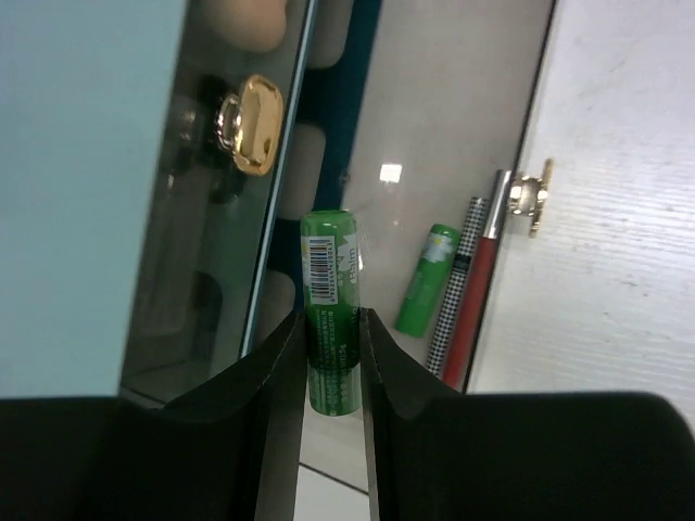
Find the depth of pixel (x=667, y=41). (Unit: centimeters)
Around 22.6 cm.
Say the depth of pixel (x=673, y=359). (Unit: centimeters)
Depth: 22.1 cm.
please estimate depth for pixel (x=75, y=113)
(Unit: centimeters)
Around 16.8 cm.
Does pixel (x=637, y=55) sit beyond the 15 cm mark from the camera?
Yes.
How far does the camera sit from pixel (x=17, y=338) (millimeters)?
Maybe 177 mm.
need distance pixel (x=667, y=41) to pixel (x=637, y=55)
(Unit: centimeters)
approx 1.4 cm
